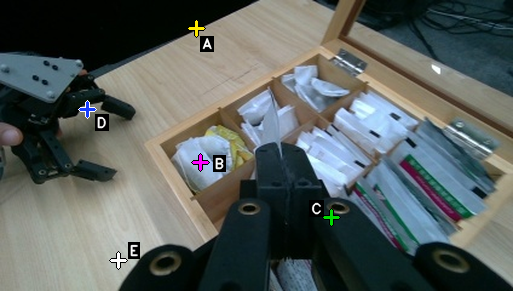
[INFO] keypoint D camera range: 38 cm
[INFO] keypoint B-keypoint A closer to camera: Keypoint B
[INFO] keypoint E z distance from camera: 26 cm
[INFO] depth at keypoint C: 7 cm
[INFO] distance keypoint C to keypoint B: 18 cm
